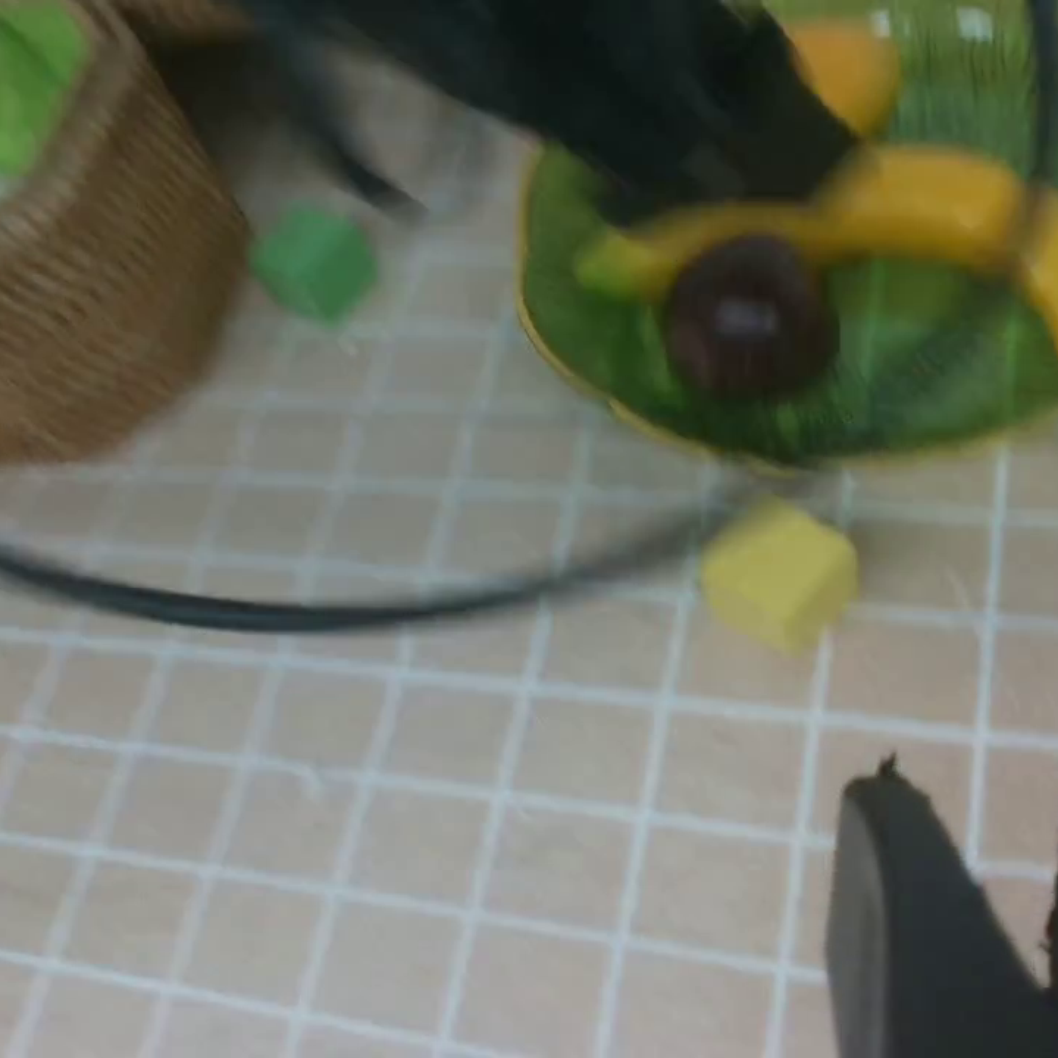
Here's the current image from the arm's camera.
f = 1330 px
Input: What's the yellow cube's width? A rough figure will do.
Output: 46 mm.
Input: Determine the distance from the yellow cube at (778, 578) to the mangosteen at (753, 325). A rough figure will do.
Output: 88 mm.
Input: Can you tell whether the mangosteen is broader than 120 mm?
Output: No.
